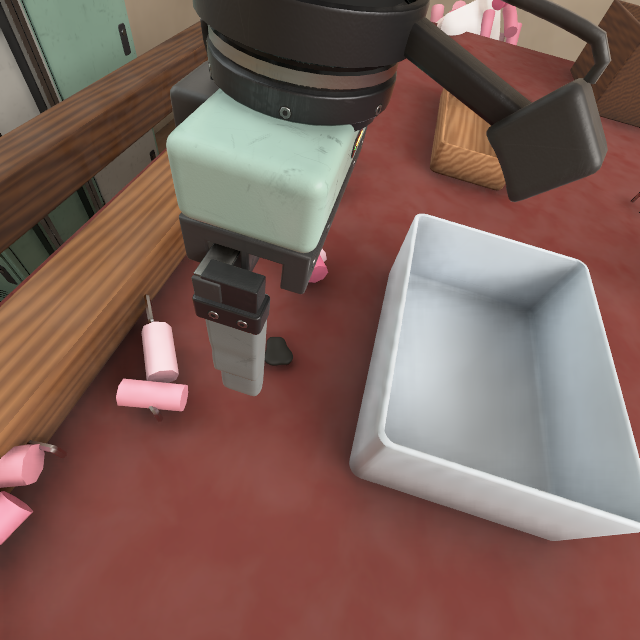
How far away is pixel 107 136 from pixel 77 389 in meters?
0.337

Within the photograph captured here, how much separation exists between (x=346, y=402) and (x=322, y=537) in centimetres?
9.7

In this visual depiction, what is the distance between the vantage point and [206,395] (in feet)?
0.914

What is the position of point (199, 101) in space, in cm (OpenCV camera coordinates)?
(-4.3, -7.8, 12.6)

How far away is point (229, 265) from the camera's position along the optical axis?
121 millimetres

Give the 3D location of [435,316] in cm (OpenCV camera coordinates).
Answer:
(11.6, -0.4, 35.6)

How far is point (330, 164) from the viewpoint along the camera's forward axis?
3.99 inches

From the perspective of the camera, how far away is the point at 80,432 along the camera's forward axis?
0.250 metres

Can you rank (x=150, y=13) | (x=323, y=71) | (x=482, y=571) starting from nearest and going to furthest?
(x=323, y=71), (x=482, y=571), (x=150, y=13)

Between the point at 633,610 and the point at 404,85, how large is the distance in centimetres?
79.0

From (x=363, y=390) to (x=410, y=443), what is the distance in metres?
0.055

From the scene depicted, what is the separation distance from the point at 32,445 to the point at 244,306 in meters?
0.189

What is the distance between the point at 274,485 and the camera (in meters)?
0.249

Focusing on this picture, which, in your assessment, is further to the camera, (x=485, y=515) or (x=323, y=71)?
(x=485, y=515)

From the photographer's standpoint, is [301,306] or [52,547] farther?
[301,306]

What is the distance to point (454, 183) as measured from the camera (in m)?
0.512

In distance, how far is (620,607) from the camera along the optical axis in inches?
9.38

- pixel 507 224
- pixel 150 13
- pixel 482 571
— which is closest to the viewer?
pixel 482 571

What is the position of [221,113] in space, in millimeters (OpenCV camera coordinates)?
(-29, -61, 106)

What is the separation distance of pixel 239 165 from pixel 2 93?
0.811 metres

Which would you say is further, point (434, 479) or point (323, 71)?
point (434, 479)

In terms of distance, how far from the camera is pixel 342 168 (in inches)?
4.64

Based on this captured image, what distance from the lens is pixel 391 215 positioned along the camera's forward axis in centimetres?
44.6
